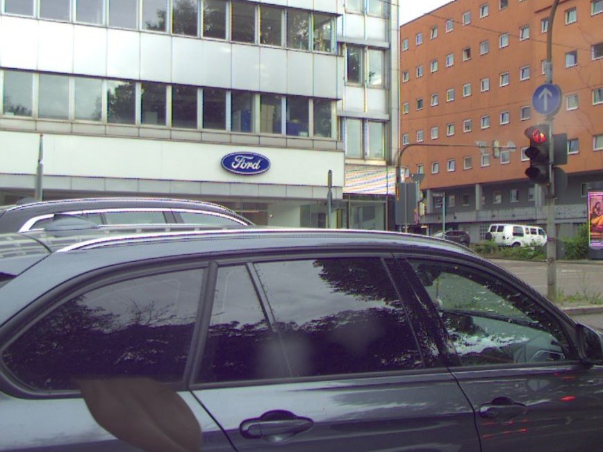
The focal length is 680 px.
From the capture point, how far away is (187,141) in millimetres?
25981

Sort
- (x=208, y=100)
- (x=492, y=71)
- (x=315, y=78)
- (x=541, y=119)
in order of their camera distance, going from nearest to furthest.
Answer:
(x=315, y=78), (x=208, y=100), (x=541, y=119), (x=492, y=71)

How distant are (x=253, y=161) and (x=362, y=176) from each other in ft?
26.7

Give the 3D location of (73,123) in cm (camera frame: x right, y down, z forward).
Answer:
(-827, -354, 2393)

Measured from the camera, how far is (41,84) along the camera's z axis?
25495 mm

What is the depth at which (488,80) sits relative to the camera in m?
75.5

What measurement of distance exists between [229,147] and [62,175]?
6.59 metres

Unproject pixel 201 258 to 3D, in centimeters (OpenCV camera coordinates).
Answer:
(-32, 10, 216)

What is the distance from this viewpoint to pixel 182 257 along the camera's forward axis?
217 centimetres

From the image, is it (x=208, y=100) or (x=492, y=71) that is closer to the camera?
(x=208, y=100)

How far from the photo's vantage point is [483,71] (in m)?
76.2

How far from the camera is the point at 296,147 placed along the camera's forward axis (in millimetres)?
28232

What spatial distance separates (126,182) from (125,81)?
5.08 metres

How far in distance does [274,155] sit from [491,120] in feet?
172

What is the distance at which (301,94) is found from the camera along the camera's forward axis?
96.7 ft

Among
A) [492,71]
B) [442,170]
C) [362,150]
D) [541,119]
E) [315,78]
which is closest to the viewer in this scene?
[315,78]

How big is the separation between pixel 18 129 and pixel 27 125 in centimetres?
33

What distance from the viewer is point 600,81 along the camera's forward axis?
63490 millimetres

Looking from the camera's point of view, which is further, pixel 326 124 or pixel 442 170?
pixel 442 170

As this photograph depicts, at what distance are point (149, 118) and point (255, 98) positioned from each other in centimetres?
453

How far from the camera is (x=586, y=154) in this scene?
64.8 m

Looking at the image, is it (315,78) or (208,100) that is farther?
(208,100)

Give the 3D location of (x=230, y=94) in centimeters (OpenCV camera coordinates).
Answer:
(-315, -553, 2952)
